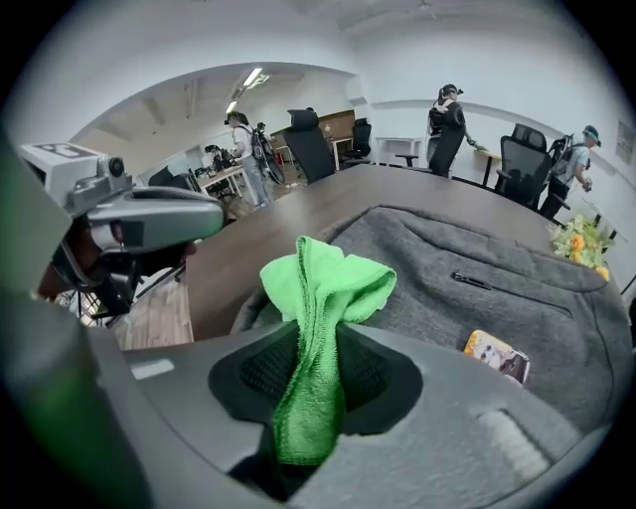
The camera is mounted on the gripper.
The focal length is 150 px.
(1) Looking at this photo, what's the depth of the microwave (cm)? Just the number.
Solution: no microwave in view
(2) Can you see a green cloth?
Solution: yes
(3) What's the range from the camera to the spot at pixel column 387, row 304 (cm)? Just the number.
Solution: 13.2
